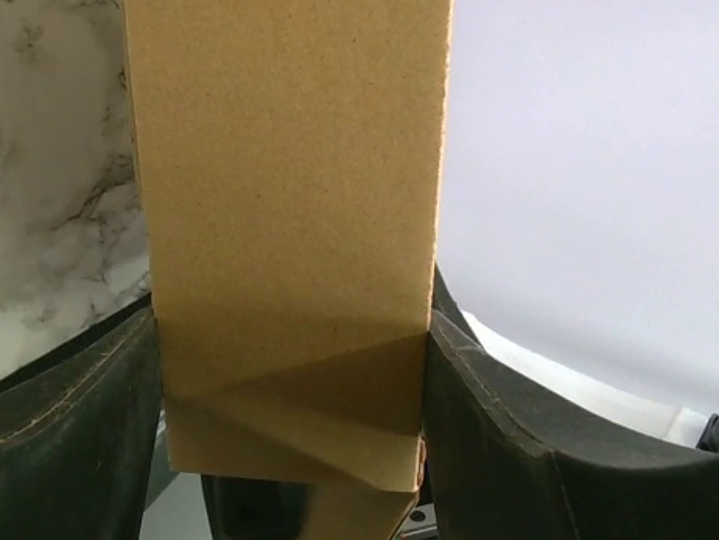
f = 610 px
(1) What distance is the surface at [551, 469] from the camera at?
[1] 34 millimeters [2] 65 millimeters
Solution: 2
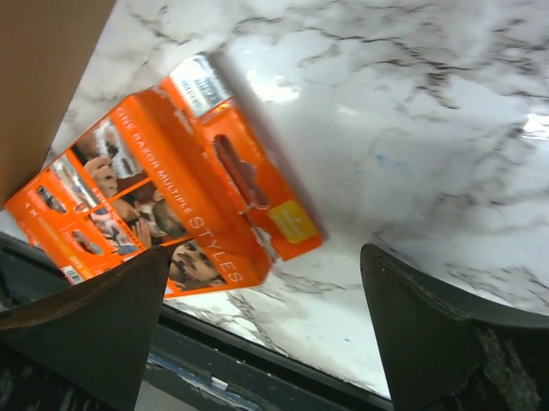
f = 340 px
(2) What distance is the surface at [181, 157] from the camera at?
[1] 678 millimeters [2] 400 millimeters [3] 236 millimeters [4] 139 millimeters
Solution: 4
